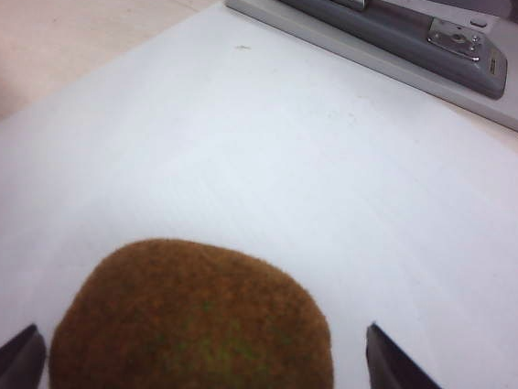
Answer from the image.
<question>If you stood facing the lens, would the stapler at pixel <429, 6> be on your right compared to the brown kiwi at pixel <170, 313>? Answer in JSON.</question>
<answer>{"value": "no"}</answer>
<question>In a depth map from this camera where larger values mean farther, would the stapler at pixel <429, 6> have a smaller value than the brown kiwi at pixel <170, 313>? Answer in JSON.</question>
<answer>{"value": "no"}</answer>
<question>If someone denied that the stapler at pixel <429, 6> is nearer the camera than the brown kiwi at pixel <170, 313>, would they be wrong or right? Answer in JSON.</question>
<answer>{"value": "right"}</answer>
<question>Would the horizontal pixel coordinate of the centre be larger than that of the brown kiwi at pixel <170, 313>? Answer in JSON.</question>
<answer>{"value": "yes"}</answer>
